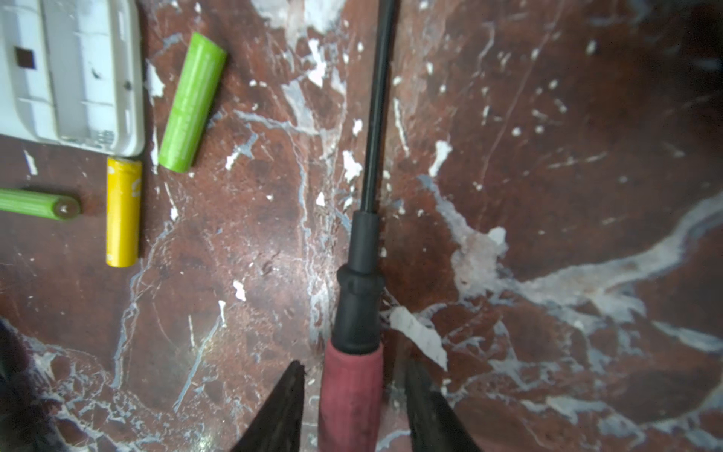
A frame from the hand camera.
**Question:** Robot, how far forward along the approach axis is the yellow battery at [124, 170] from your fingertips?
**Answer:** 1.5 inches

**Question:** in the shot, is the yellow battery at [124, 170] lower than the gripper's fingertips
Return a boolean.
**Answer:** False

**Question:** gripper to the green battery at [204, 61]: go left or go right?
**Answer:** Left

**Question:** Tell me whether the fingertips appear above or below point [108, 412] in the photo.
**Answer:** Above

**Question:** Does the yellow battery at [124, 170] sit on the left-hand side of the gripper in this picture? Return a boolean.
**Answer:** True

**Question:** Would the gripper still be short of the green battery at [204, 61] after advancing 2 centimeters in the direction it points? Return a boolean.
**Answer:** True

